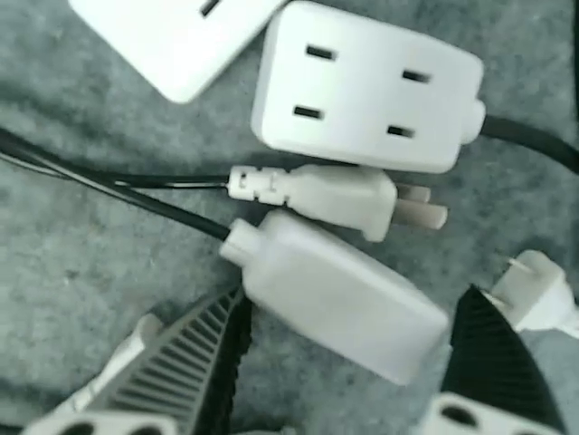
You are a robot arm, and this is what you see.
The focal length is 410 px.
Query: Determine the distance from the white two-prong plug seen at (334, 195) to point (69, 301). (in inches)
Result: around 2.9 in
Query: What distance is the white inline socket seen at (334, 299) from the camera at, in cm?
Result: around 9.5 cm
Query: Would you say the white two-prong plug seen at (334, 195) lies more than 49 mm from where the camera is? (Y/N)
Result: Y
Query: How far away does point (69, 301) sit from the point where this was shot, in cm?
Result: around 10.8 cm
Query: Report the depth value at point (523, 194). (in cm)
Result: around 12.4 cm
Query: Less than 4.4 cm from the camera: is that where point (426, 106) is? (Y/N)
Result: N
